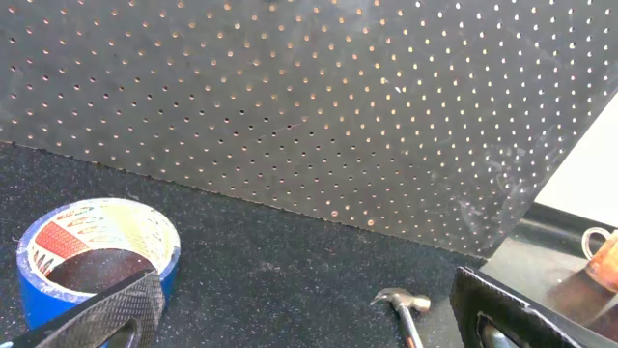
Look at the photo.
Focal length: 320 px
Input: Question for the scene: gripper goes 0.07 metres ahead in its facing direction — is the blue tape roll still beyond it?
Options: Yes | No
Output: No
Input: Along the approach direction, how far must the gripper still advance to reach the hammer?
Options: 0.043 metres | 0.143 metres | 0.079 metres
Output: 0.143 metres
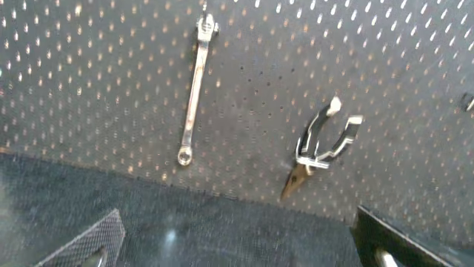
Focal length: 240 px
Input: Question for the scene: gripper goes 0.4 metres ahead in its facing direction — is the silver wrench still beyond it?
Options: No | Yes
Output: No
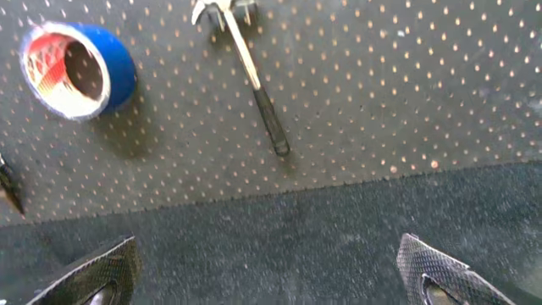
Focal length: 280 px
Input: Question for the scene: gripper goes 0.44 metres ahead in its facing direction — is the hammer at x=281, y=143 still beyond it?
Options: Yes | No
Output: No
